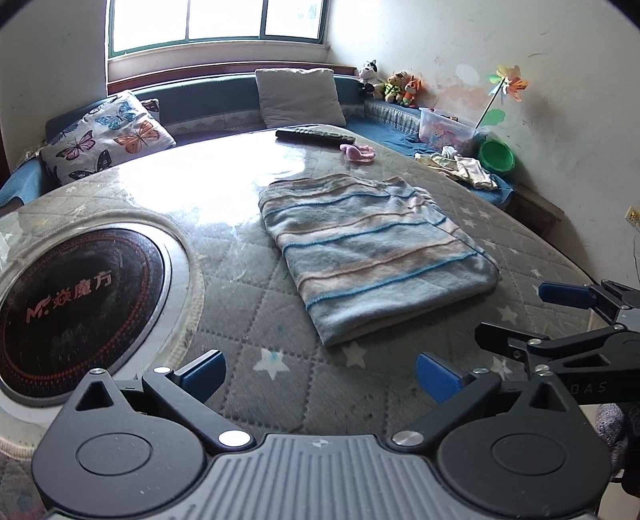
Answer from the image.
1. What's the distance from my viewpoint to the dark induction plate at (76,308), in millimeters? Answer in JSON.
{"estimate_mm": 207}
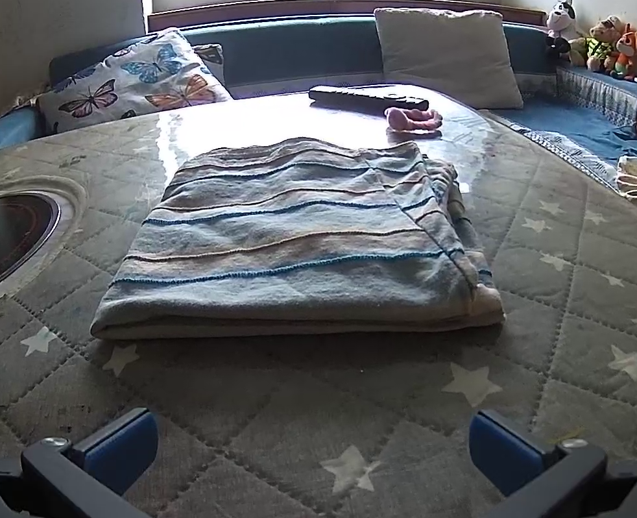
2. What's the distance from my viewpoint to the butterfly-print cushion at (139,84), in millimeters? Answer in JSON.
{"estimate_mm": 1541}
